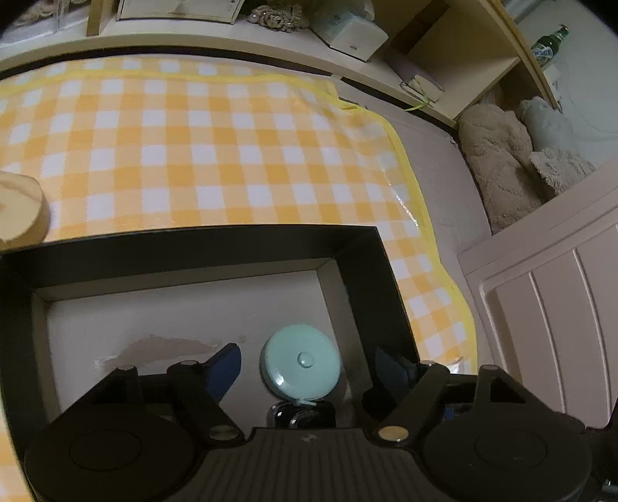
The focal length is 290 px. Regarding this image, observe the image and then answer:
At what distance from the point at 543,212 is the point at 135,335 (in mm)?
436

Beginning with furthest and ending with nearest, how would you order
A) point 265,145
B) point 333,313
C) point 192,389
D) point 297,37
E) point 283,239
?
1. point 297,37
2. point 265,145
3. point 333,313
4. point 283,239
5. point 192,389

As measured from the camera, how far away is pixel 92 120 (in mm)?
147

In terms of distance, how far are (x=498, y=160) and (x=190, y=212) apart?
0.572 metres

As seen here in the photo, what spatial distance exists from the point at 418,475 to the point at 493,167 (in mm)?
604

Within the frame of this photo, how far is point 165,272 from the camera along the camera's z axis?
138 mm

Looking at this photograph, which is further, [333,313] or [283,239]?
[333,313]

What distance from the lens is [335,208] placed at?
0.246 meters

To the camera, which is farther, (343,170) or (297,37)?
(297,37)

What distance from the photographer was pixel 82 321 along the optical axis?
12.4 cm

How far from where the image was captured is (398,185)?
287 mm

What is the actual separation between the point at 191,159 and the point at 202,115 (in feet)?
0.167

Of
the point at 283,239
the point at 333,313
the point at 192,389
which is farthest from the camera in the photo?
the point at 333,313

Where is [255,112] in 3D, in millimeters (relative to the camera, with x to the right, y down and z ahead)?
(-49, -155, 229)

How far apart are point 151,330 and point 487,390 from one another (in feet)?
0.532

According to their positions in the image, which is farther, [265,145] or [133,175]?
[265,145]

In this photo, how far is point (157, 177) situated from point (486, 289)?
0.421m

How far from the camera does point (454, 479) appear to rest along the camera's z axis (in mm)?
42

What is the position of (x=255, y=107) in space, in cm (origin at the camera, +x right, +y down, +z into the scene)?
(-4.9, -16.1, 22.9)

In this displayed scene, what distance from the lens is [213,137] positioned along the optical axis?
0.204 m

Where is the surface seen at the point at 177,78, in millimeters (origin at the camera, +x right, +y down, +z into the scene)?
(-120, -187, 196)

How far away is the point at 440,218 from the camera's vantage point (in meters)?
0.382

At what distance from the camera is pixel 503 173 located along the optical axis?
0.447 m
